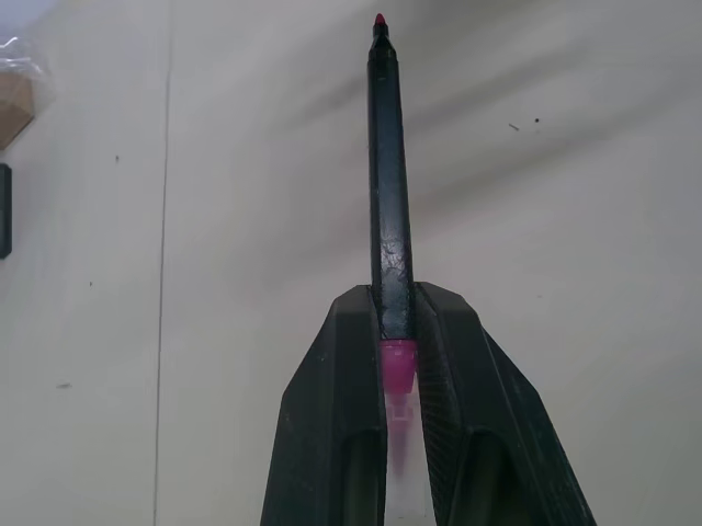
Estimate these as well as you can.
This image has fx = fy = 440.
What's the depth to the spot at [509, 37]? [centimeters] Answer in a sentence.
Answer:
Along the camera's viewing axis, the spot at [509, 37] is 20.4 cm out.
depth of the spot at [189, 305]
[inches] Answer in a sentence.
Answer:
The spot at [189, 305] sits 10.0 in from the camera.
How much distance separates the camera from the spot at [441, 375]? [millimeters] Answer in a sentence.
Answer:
The z-distance from the camera to the spot at [441, 375] is 69 mm.
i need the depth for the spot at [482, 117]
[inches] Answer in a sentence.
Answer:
Seen from the camera, the spot at [482, 117] lies at a depth of 7.7 in.
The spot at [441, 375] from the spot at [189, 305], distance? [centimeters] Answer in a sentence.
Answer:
Measured in 3D, the distance from the spot at [441, 375] to the spot at [189, 305] is 21.6 cm.
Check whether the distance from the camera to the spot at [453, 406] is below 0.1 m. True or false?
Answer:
True.
